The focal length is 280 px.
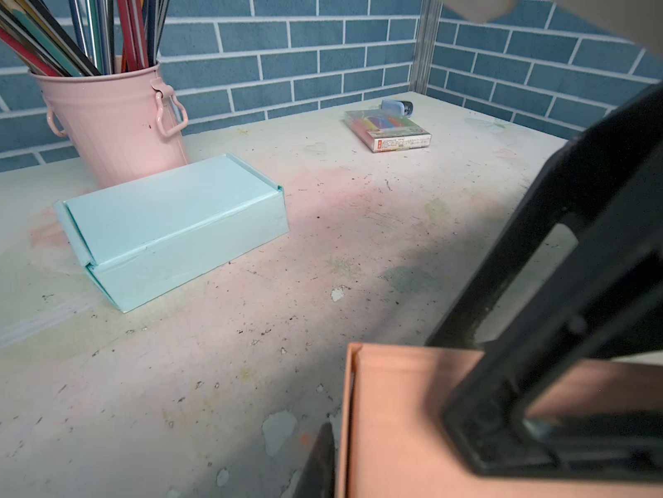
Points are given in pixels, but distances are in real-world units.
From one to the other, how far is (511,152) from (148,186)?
0.503 m

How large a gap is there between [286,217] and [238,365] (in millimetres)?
142

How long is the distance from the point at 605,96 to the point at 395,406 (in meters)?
0.697

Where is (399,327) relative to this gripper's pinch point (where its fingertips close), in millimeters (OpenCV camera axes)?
(46, -3, 113)

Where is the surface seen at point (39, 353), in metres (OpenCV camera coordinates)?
(-0.195, 0.065, 0.193)

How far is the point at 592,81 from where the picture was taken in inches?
19.61

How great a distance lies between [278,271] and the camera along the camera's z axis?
0.248m

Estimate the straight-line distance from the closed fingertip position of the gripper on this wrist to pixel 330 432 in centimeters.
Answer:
0.9

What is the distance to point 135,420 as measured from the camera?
6.28 inches

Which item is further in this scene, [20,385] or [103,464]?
[20,385]

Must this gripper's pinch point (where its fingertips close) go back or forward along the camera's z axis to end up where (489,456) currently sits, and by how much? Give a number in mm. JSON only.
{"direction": "back", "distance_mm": 37}

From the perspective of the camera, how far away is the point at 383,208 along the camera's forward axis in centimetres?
32.3

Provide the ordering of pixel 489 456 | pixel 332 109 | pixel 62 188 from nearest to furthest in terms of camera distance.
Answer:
pixel 489 456
pixel 62 188
pixel 332 109

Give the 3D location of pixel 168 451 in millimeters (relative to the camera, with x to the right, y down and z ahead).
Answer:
(-87, 102, 147)

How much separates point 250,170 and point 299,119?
29.9 centimetres

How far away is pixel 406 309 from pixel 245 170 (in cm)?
20.5

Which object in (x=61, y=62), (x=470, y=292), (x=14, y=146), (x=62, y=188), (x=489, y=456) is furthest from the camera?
(x=14, y=146)

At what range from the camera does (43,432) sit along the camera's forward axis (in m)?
0.156

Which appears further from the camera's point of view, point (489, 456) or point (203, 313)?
point (203, 313)

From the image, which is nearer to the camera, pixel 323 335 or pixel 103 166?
pixel 323 335

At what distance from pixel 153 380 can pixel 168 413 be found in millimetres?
25

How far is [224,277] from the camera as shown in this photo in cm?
24.2

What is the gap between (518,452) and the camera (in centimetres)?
5.1

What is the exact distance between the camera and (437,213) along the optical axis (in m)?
0.316

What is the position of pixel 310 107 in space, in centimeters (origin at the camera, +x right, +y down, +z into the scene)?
(-4.4, -28.2, 63.4)

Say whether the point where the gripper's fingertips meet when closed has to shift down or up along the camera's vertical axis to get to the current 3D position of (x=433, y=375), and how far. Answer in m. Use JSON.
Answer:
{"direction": "up", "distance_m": 0.028}

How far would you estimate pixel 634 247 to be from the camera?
4.0 cm
